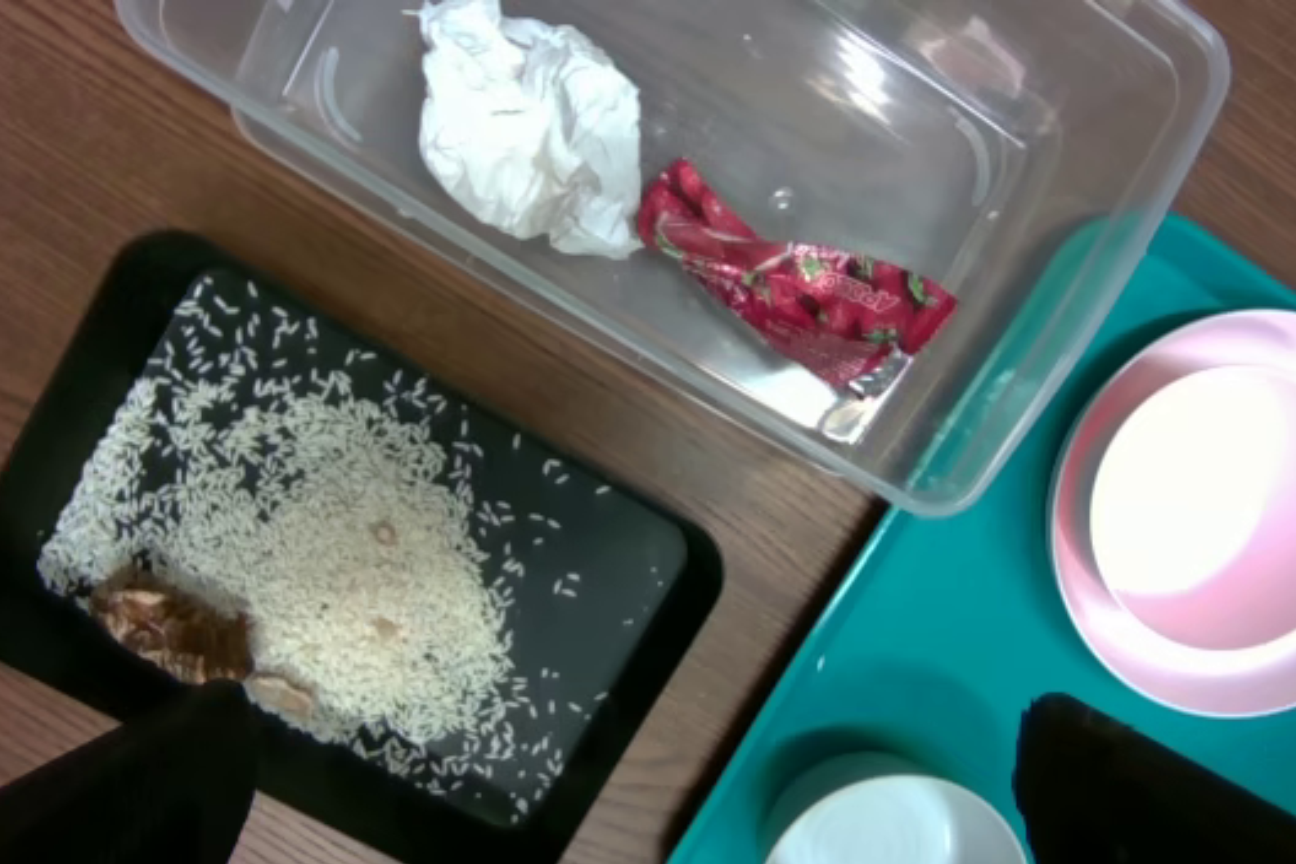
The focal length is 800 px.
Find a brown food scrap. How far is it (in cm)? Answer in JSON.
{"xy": [173, 629], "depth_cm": 32.9}
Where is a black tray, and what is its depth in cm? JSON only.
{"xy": [614, 639], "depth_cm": 36.5}
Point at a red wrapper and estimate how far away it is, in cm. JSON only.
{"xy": [843, 308], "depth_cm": 30.9}
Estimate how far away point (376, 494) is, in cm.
34.9
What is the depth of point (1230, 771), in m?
0.389
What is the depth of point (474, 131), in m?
0.298
